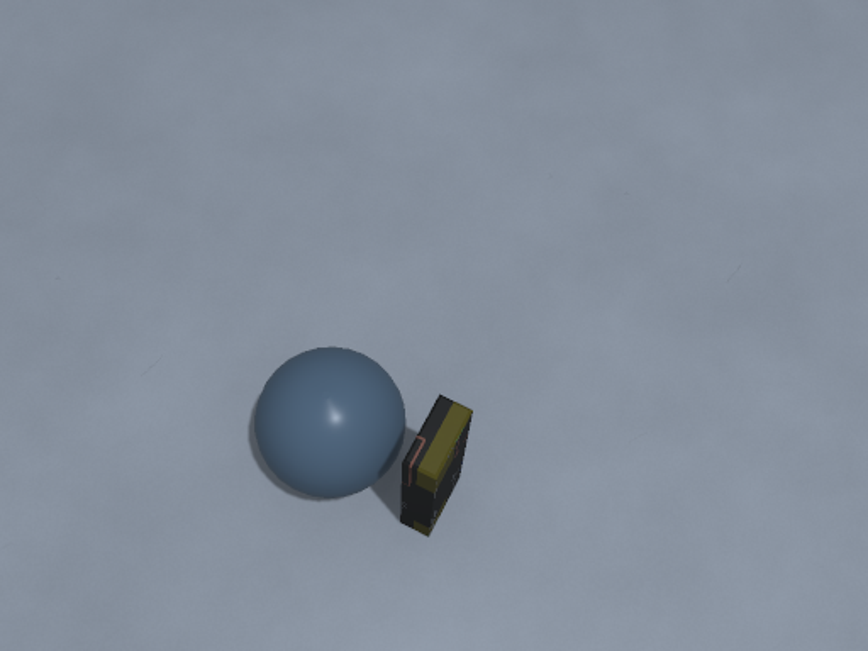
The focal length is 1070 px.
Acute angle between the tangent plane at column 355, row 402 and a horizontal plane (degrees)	22 deg
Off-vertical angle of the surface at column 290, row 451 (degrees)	39 deg
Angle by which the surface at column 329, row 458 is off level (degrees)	47 deg
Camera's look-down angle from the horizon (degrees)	65 deg
